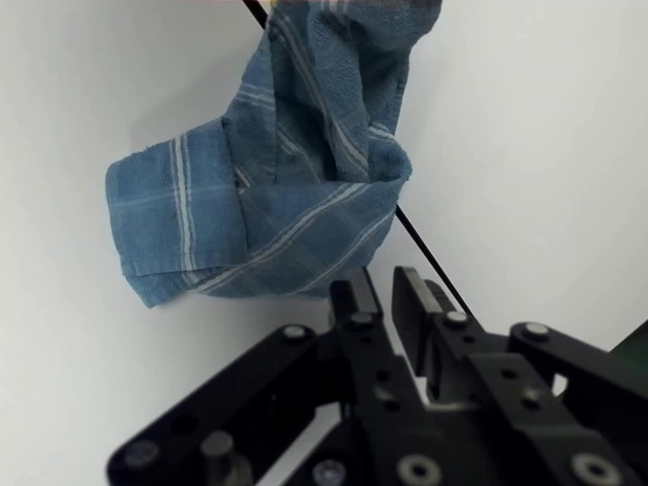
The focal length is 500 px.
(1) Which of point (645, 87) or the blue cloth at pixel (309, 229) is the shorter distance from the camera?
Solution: the blue cloth at pixel (309, 229)
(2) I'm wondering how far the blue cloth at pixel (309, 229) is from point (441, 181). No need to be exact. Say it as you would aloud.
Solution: seventeen centimetres
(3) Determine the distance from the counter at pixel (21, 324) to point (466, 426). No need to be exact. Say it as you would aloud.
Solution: forty-two centimetres
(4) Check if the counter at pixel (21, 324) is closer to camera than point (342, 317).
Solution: no
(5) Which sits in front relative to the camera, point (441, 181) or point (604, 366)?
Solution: point (604, 366)
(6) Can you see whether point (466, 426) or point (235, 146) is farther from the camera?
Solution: point (235, 146)
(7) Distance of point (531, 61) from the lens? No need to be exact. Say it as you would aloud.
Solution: forty-seven centimetres
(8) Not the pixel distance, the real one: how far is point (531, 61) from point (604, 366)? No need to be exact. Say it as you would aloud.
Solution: forty-three centimetres
